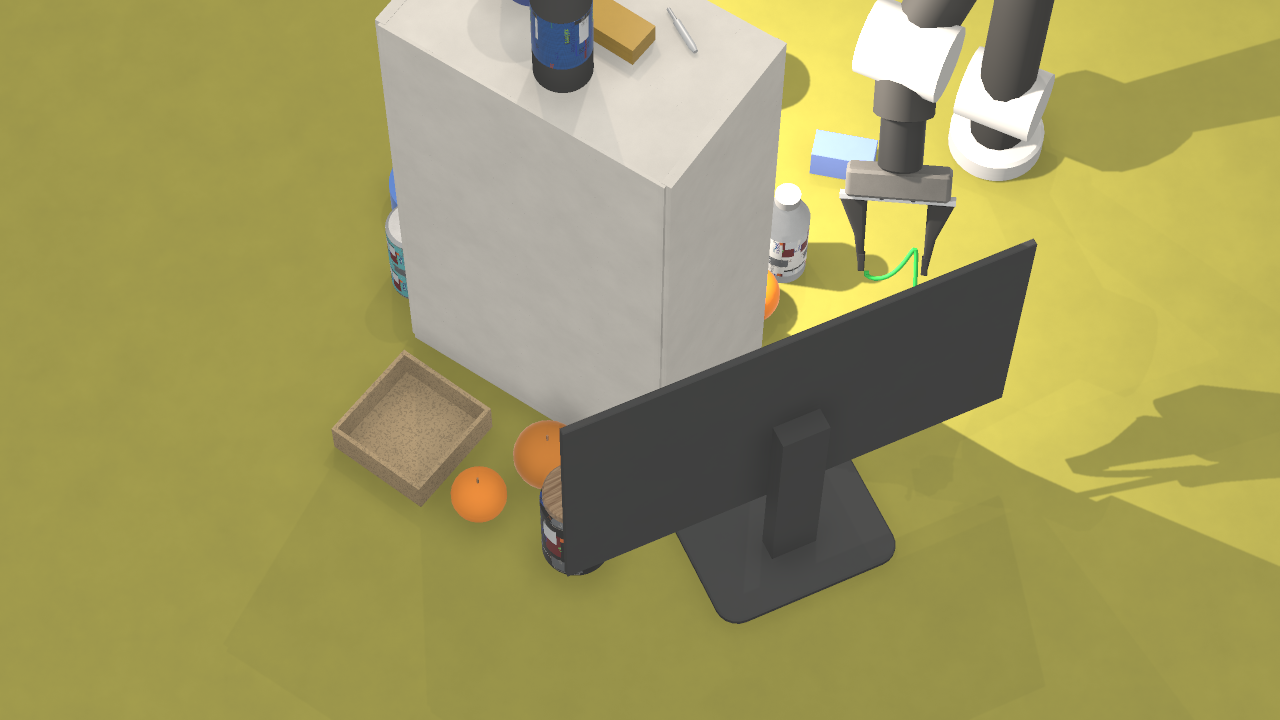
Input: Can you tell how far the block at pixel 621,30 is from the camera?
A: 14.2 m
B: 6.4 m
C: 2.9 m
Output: C: 2.9 m
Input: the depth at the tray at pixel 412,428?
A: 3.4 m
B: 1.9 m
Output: A: 3.4 m
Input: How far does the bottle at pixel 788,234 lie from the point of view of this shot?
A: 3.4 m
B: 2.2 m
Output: A: 3.4 m
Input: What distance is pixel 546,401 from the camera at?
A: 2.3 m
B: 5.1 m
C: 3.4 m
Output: C: 3.4 m
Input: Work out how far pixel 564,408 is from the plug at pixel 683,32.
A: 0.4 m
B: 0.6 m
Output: B: 0.6 m
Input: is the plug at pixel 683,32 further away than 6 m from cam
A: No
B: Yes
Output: A: No
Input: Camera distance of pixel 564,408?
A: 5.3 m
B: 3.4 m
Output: B: 3.4 m
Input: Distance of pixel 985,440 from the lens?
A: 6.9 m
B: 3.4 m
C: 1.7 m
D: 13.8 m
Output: B: 3.4 m
